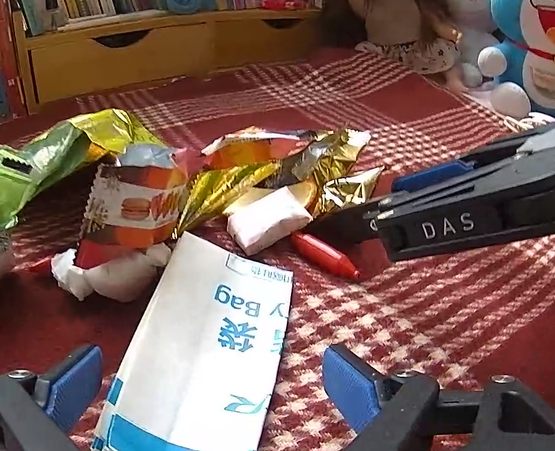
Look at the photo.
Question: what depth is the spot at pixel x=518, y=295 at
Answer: Approximately 224 mm.

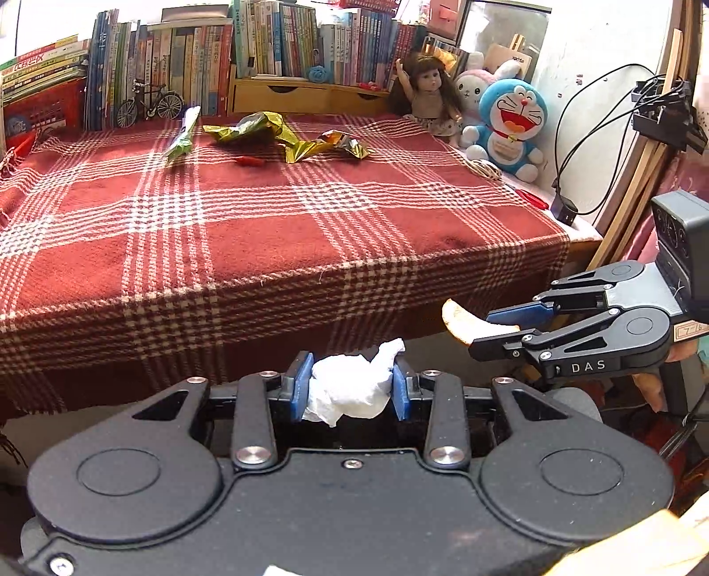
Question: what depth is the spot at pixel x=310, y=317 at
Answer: Approximately 329 mm.

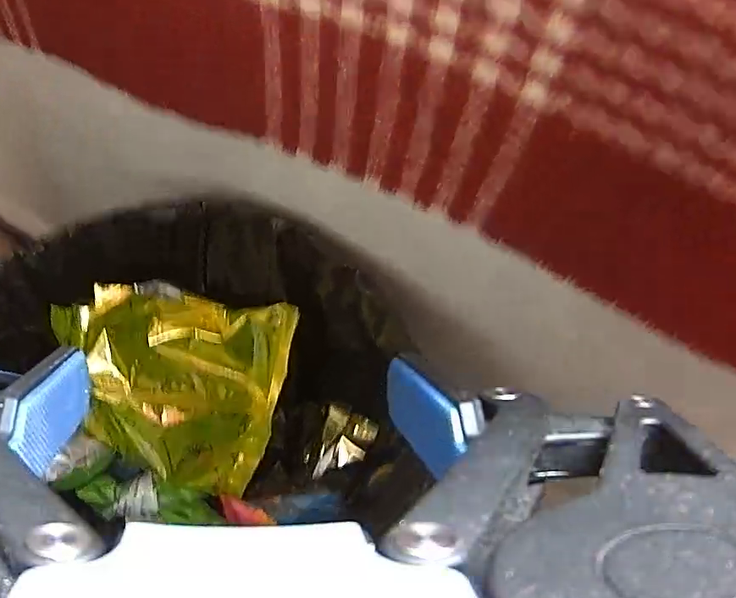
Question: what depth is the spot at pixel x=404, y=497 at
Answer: Approximately 329 mm.

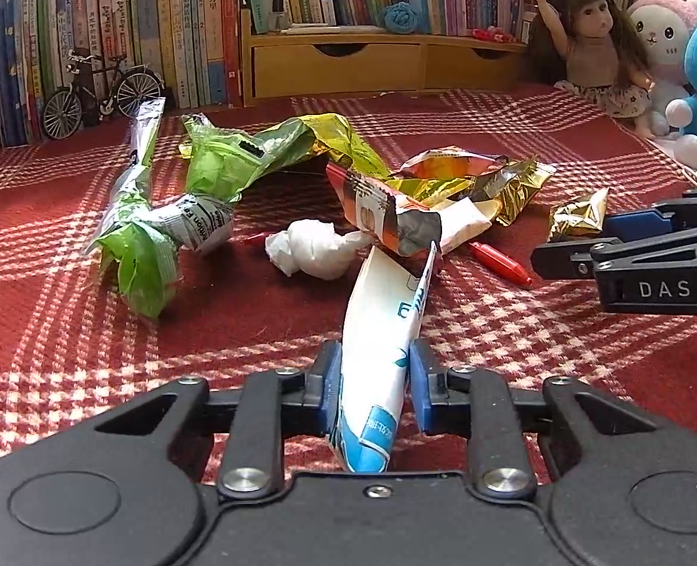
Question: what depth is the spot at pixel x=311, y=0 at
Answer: Approximately 538 mm.

